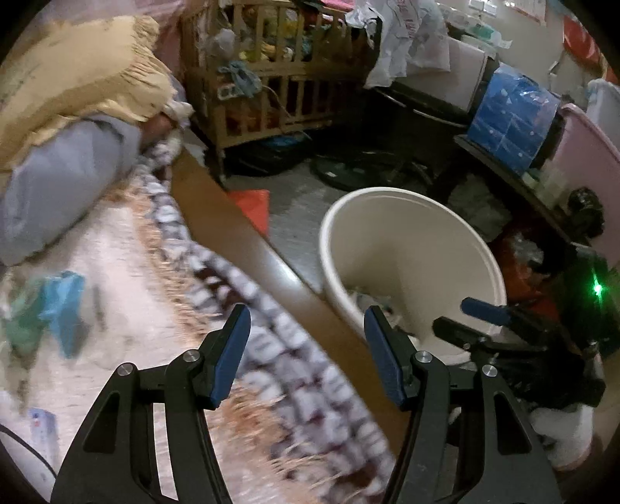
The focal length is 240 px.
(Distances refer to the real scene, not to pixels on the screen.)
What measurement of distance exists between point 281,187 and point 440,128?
792mm

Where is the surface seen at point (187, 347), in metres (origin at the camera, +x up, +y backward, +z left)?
(-0.076, -0.166, 0.097)

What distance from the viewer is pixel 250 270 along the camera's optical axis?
0.230 meters

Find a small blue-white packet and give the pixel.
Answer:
[43, 427]

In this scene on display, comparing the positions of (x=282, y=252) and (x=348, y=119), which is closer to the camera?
(x=282, y=252)

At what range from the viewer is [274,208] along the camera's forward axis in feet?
3.159

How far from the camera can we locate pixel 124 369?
0.060 m

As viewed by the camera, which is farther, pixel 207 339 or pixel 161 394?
pixel 207 339

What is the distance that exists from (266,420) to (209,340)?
3.61 inches

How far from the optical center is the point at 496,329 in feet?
0.663

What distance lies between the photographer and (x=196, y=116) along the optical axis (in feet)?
3.047

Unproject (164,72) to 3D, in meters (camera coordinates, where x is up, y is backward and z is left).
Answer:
(0.297, -0.255, 0.234)

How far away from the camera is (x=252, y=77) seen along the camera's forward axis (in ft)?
2.193

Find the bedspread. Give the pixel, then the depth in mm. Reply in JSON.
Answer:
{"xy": [128, 271], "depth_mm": 202}

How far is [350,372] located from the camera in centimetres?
17.6

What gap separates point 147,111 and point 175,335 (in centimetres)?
29.8

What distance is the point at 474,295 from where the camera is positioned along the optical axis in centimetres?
29.5

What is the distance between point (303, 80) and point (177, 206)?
88.6cm
